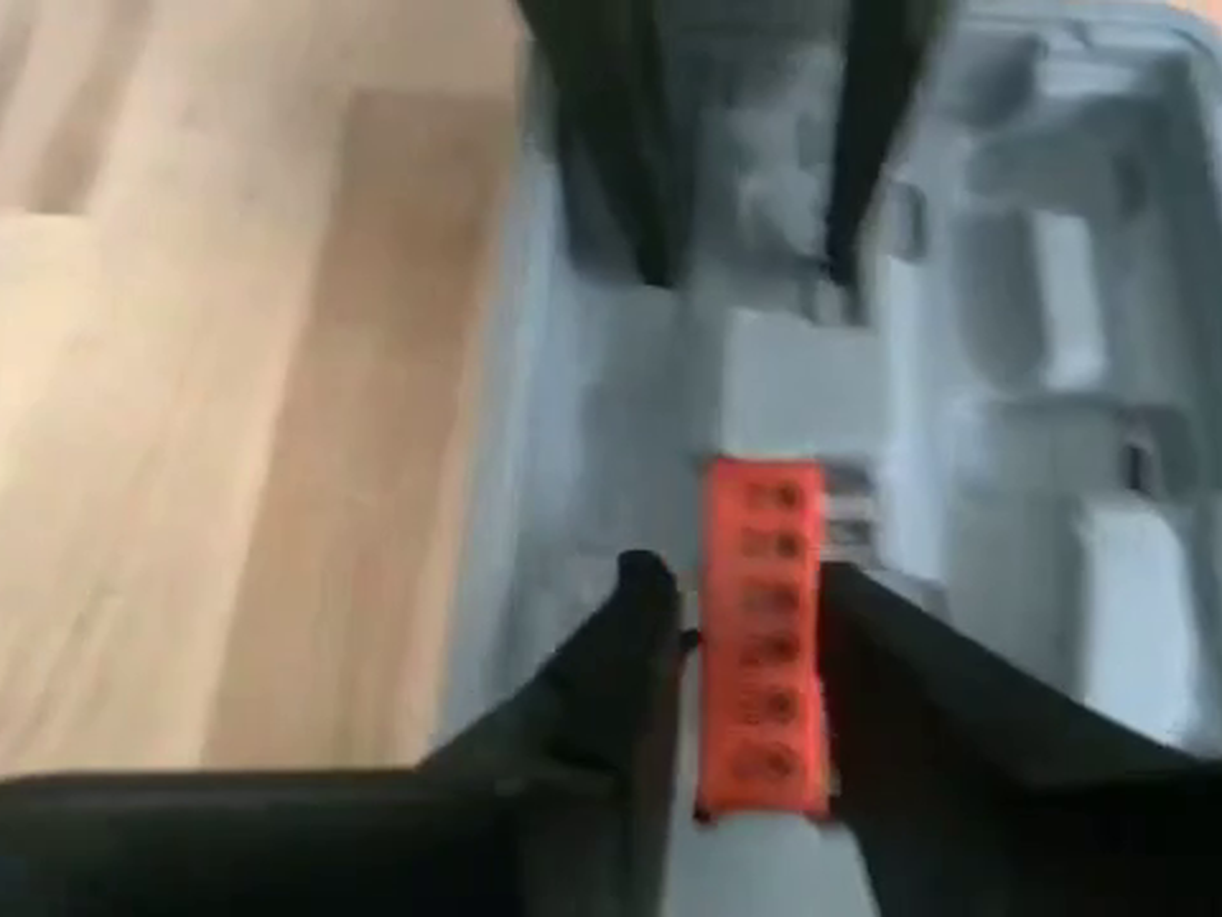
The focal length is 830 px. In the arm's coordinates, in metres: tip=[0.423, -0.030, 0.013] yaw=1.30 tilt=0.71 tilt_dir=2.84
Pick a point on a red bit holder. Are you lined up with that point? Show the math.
Red bit holder: at (765, 668)
Spot straight below the gripper: (758, 602)
Gap right in the picture ~ 0.000 m
Gap up in the picture ~ -0.008 m
Picture right, in the arm's axes = (cos(yaw), sin(yaw)) = (cos(1.30), sin(1.30)) = (0.267, 0.964)
Picture up, in the arm's axes = (-sin(yaw), cos(yaw)) = (-0.964, 0.267)
Move = gap right * picture right + gap up * picture up = 0.000 * (0.267, 0.964) + (-0.008) * (-0.964, 0.267) = (0.008, -0.002) m
New position = tip + move = (0.423, -0.030) + (0.008, -0.002) = (0.431, -0.032) m
Length of the move = sqrt(0.008**2 + (-0.002)**2) = 0.008 m
Lined up (within 0.02 m)? 0.008 < 0.02, so yes
